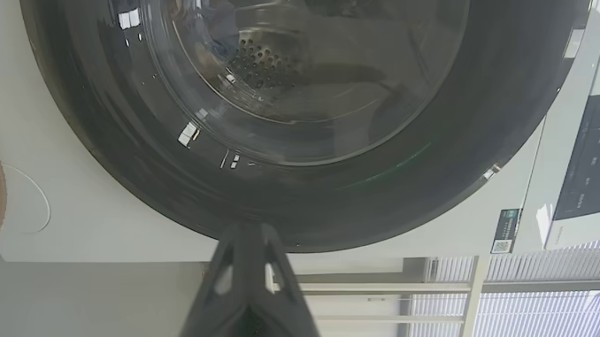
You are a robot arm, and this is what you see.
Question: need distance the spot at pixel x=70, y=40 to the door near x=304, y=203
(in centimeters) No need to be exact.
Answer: roughly 27 cm

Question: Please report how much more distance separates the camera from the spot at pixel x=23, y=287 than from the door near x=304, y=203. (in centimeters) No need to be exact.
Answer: roughly 18 cm

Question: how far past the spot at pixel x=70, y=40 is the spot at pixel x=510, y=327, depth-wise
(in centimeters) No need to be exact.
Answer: roughly 41 cm

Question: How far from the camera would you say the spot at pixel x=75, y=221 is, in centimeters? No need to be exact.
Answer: roughly 52 cm

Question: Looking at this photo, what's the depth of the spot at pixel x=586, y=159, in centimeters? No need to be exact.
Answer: roughly 47 cm

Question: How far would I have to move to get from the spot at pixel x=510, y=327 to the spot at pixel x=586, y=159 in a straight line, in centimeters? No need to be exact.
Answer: roughly 43 cm

